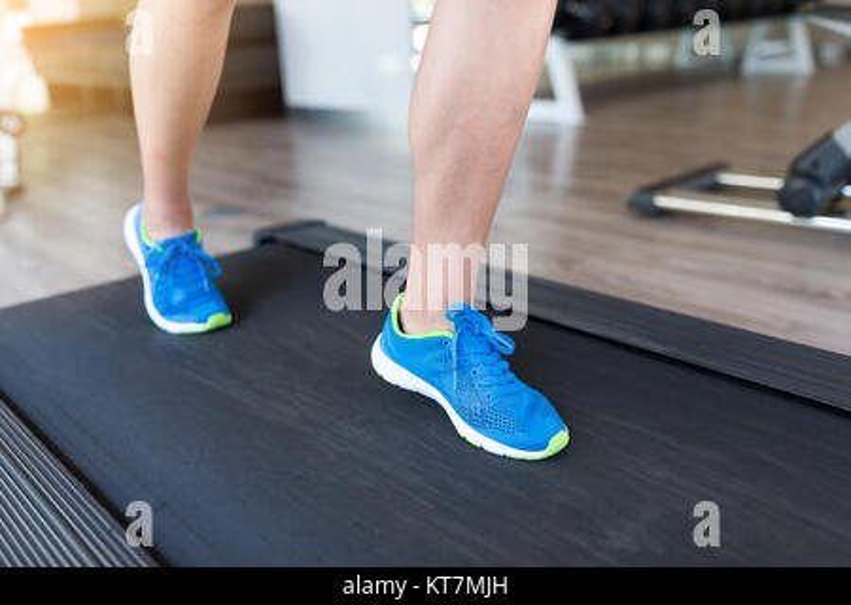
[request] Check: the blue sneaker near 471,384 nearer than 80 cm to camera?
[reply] Nope
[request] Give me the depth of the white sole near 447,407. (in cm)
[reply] 111.3
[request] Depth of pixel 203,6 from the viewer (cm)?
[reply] 126.1
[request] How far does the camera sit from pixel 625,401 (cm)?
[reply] 115.3
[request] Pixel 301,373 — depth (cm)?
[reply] 122.3
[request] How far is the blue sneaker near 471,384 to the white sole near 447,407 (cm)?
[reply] 4.3
